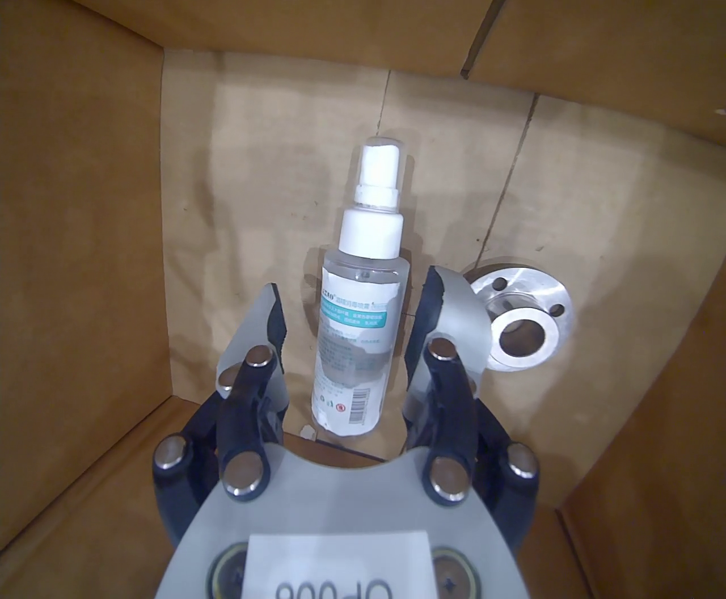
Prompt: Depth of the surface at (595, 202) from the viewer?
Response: Approx. 4.3 inches

